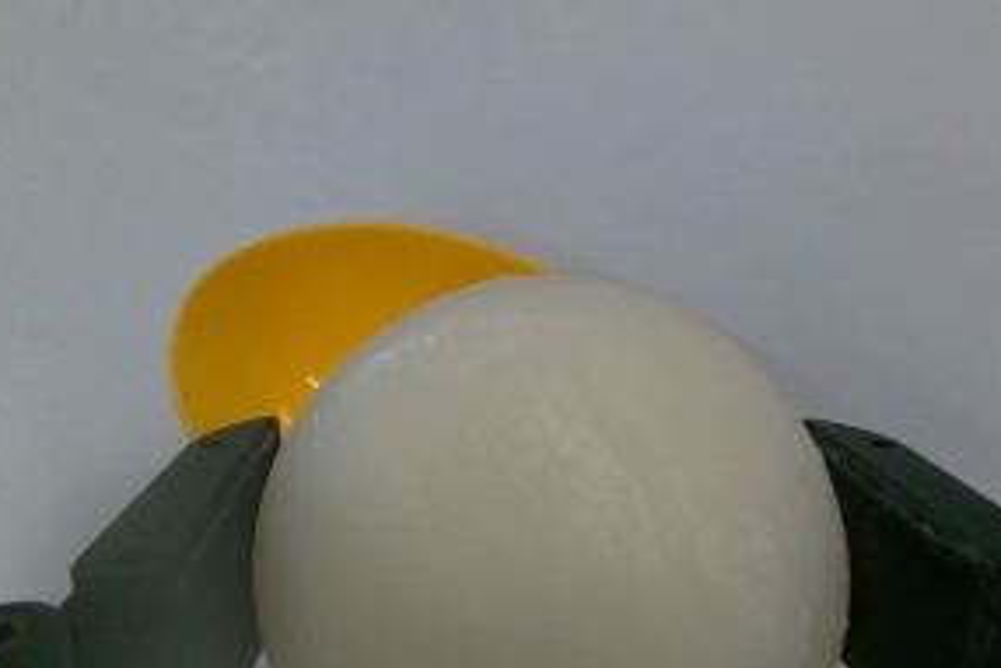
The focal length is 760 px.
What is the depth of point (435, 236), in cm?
16.5
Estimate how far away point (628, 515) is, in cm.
6.9
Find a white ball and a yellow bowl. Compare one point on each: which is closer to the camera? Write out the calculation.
White ball: pixel (551, 564), depth ~ 6.8 cm
Yellow bowl: pixel (306, 292), depth ~ 17.6 cm
Depths: 6.8 < 17.6
Answer: white ball
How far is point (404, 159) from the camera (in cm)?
24.1
